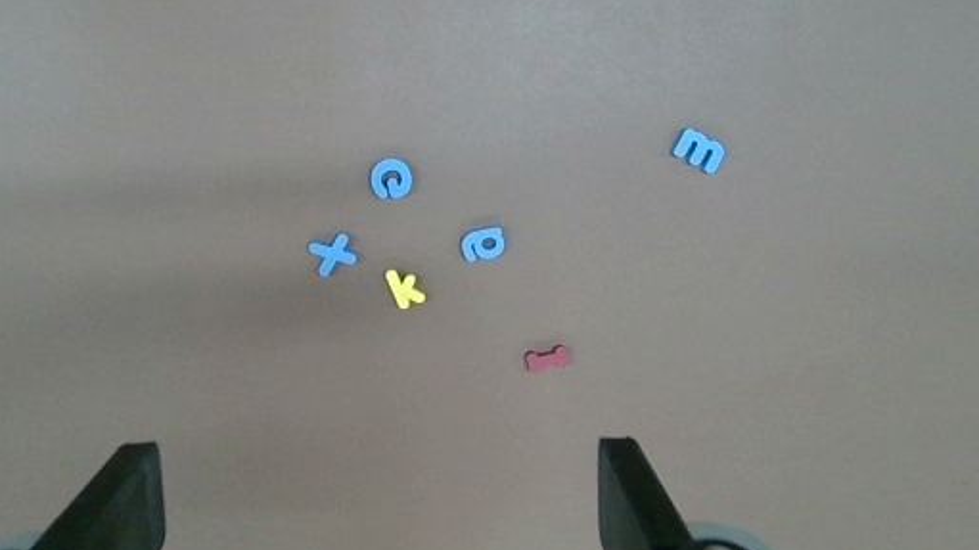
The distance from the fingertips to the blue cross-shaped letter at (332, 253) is 426 millimetres.
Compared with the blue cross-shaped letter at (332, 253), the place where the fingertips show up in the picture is lower.
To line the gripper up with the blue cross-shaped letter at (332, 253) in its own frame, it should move 63 millimetres to the left and 46 millimetres down.
